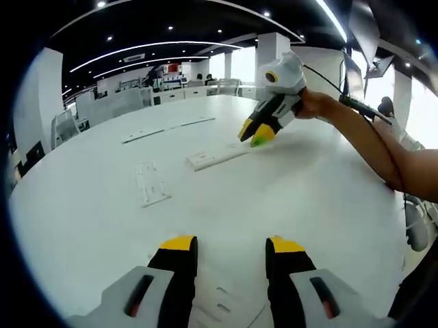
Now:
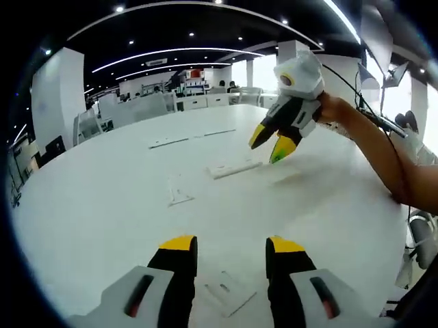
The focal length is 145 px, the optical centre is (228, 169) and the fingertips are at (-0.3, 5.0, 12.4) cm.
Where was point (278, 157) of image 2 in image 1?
[257, 142]
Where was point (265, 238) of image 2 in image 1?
[264, 238]
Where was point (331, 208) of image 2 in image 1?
[320, 197]
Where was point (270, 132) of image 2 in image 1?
[257, 125]
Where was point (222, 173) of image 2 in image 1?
[204, 164]
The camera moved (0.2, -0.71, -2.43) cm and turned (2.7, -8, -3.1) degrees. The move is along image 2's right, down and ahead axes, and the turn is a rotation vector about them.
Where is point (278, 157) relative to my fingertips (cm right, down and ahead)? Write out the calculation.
In image 1: (257, 142)
Lens distortion: small
Corrected for the turn = (257, 142) rotated by (-2.7, 8, 3.1) degrees = (280, 150)
Disparity in y = 150 - 157 = -7 px, too small to triangulate
Estimated depth ≈ 21.2 cm
Right of the camera ≈ 7.5 cm
Down from the camera ≈ -1.8 cm
Offset = (right, down, depth) - fingertips = (7.5, -1.8, 21.2) - (-0.3, 5.0, 12.4) = (7.8, -6.8, 8.8) cm
Would the fingertips close on that exact spot? no
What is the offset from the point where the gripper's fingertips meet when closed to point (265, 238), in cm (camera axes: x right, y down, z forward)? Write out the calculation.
In image 1: (264, 238)
Lens distortion: too large to triangulate
Estimated depth ≈ 15.1 cm
Right of the camera ≈ 4.2 cm
Down from the camera ≈ 8.0 cm
Offset = (right, down, depth) - fingertips = (4.2, 8.0, 15.1) - (-0.3, 5.0, 12.4) = (4.5, 3.0, 2.7) cm
Would the fingertips close on that exact spot? no
